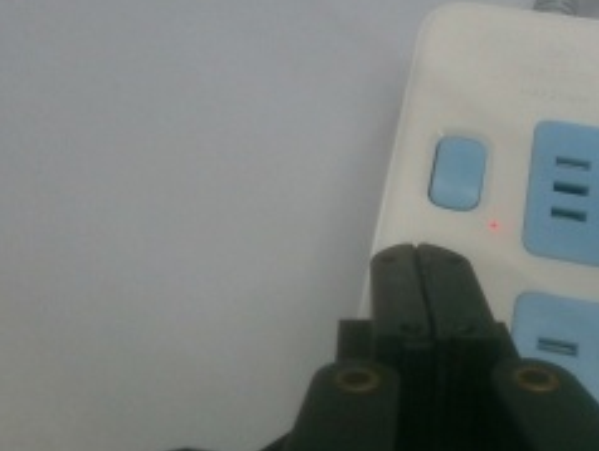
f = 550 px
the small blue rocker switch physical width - 1.1 cm.
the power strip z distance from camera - 12.0 cm.
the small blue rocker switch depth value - 12.4 cm.
